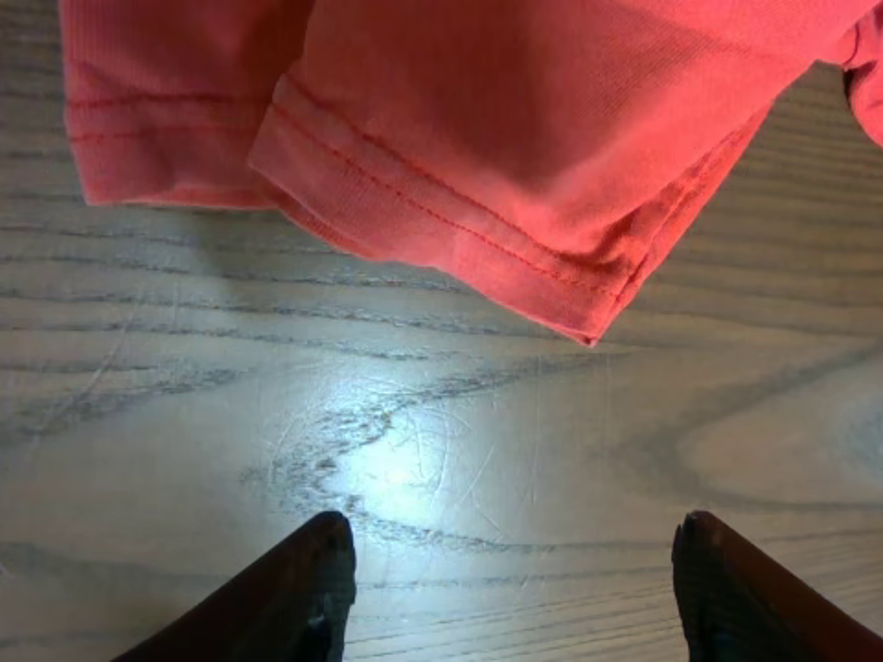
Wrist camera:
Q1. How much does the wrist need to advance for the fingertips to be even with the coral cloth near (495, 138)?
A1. Around 6 cm.

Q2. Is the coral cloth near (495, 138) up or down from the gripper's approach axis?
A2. Up.

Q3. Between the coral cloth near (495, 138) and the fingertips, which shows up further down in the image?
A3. The fingertips.

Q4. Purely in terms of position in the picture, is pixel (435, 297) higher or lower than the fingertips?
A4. Higher.

